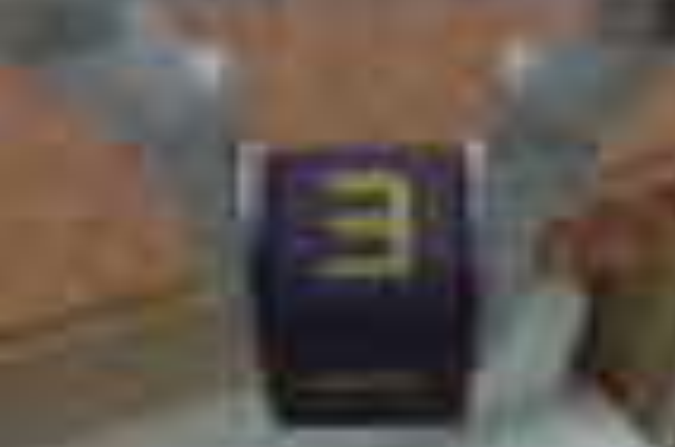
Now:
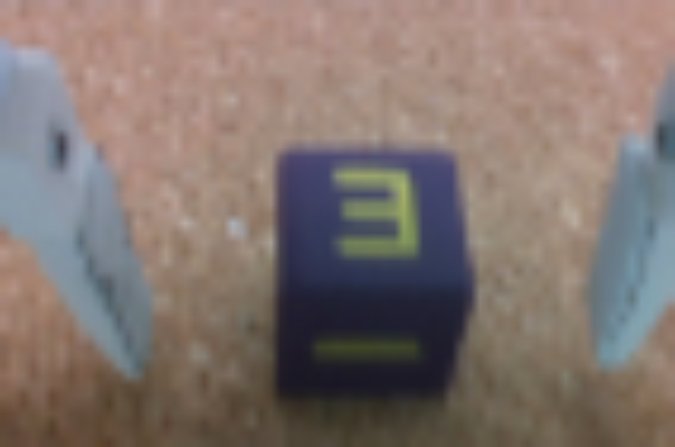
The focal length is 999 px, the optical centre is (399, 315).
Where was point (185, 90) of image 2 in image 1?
out of view
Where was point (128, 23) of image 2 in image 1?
out of view
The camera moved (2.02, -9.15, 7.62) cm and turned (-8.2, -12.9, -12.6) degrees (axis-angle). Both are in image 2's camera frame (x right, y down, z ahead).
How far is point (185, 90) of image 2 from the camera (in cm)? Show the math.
Same point in image 1: out of view, so can't triangulate
Depth ≈ 25.1 cm
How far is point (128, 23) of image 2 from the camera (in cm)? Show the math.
Same point in image 1: out of view, so can't triangulate
Depth ≈ 26.4 cm
